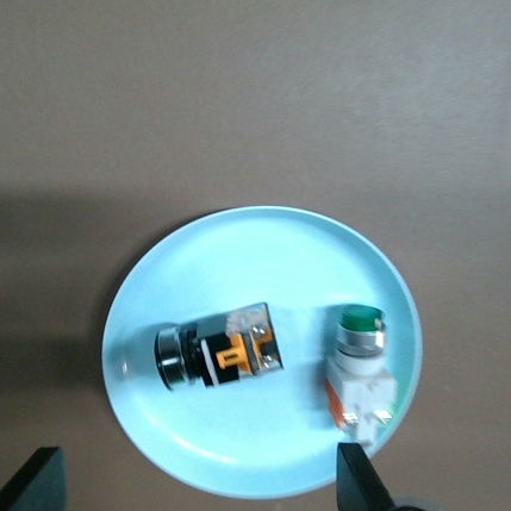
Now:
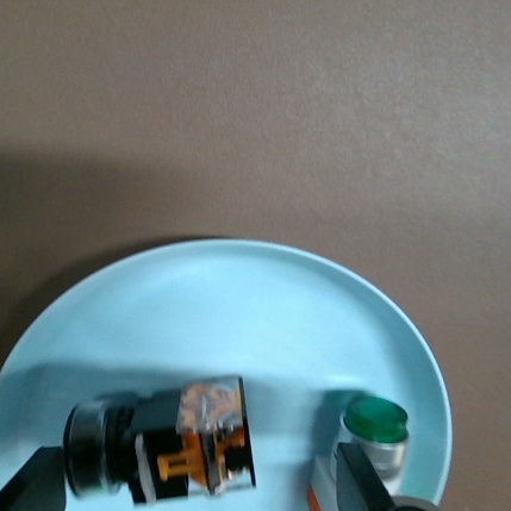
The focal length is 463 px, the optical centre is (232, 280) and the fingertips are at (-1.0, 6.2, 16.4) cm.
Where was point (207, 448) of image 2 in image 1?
[248, 344]
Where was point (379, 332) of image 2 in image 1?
[358, 261]
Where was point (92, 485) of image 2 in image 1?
[178, 380]
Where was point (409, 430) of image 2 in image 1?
[386, 323]
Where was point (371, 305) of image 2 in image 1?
[349, 242]
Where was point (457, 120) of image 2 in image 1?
[393, 105]
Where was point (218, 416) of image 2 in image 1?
[253, 324]
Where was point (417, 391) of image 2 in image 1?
[390, 298]
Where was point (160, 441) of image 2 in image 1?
[216, 342]
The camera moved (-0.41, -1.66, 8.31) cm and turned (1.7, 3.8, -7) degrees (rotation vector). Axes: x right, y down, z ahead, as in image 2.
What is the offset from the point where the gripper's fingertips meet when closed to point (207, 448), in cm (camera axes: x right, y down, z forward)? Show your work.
In image 1: (248, 344)
Lens distortion: small
Corrected for the turn = (248, 344) rotated by (-1.7, -3.8, 7) degrees = (209, 358)
Parallax in y = 358 - 448 = -90 px
Pixels from centre = 358 - 280 = 78 px
Depth = (focal length * move down - pixels from centre * move ahead) / parallax = (463 * (-1.66) - 78 * 8.31) / (-90) = (-768.58 - 648.18) / (-90) = -1416.76 / (-90) = 15.7 cm
Right of the camera = (x - centre x) * depth / focal length = (207 - 232) * 15.7 / 463 = -0.8 cm
Down from the camera = (y - centre y) * depth / focal length = (448 - 280) * 15.7 / 463 = 5.7 cm
From the fingertips = (right, down, depth) - fingertips = (-0.8, 5.7, 15.7) - (-1.0, 6.2, 16.4) = (0.2, -0.5, -0.7) cm
Between the fingers? yes
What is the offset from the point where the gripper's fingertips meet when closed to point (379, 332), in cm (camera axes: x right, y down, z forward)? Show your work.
In image 1: (358, 261)
Lens distortion: small
Corrected for the turn = (358, 261) rotated by (-1.7, -3.8, 7) degrees = (326, 288)
Parallax in x = 326 - 379 = -53 px
Pixels from centre = 326 - 232 = 94 px
Depth = (focal length * move right - pixels from centre * move ahead) / parallax = (463 * (-0.41) - 94 * 8.31) / (-53) = (-189.83 - 781.14) / (-53) = -970.97 / (-53) = 18.3 cm
Right of the camera = (x - centre x) * depth / focal length = (379 - 232) * 18.3 / 463 = 5.8 cm
Down from the camera = (y - centre y) * depth / focal length = (332 - 280) * 18.3 / 463 = 2.1 cm
From the fingertips = (right, down, depth) - fingertips = (5.8, 2.1, 18.3) - (-1.0, 6.2, 16.4) = (6.8, -4.1, 1.9) cm
Between the fingers? no
